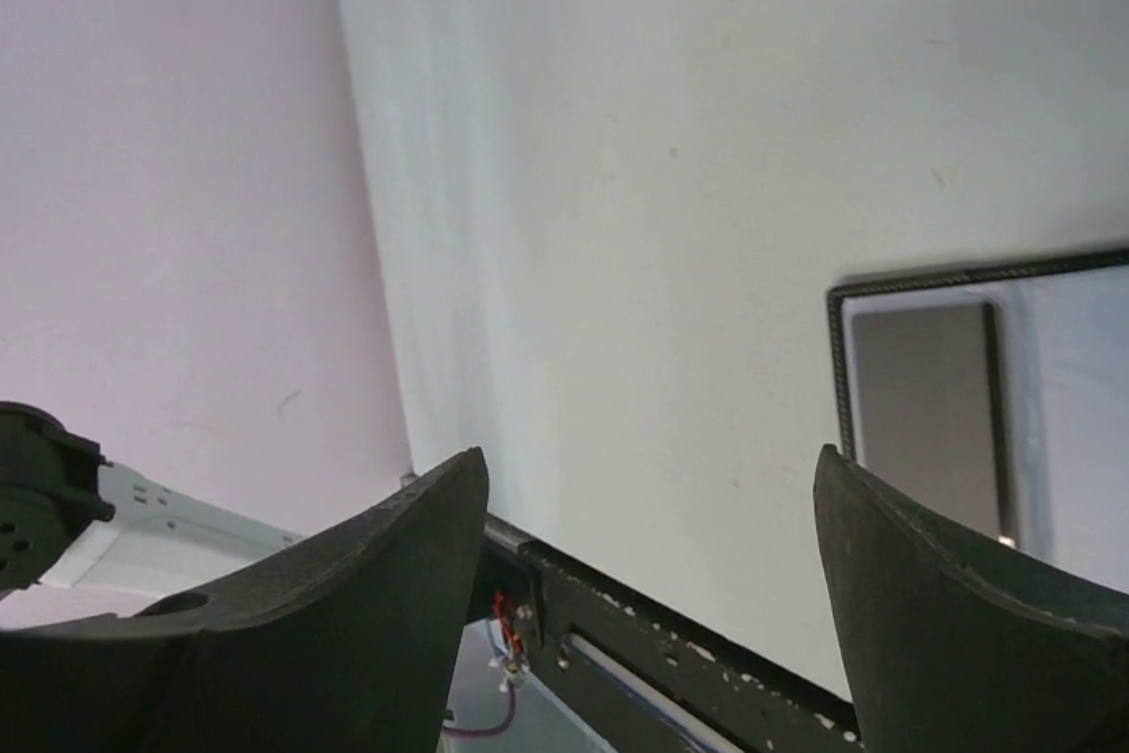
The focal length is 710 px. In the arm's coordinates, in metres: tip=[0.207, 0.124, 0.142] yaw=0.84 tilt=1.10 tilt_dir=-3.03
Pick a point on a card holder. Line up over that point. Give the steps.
Card holder: pixel (1098, 369)
Going straight down, the gripper lands at: (985, 383)
Offset right in the image ≈ 0.030 m
Offset up in the image ≈ 0.009 m
Image right, in the arm's axes = (cos(yaw), sin(yaw)) = (cos(0.84), sin(0.84)) = (0.667, 0.745)
Image up, in the arm's axes = (-sin(yaw), cos(yaw)) = (-0.745, 0.667)
Move = offset right · image right + offset up · image up = 0.030 · (0.667, 0.745) + 0.009 · (-0.745, 0.667) = (0.013, 0.028) m
Goal = tip + move = (0.207, 0.124) + (0.013, 0.028) = (0.220, 0.152) m
Length of the move = √(0.013² + 0.028²) = 0.031 m
Lined up to begin with (within 0.02 m)? 0.031 ≥ 0.02, so no
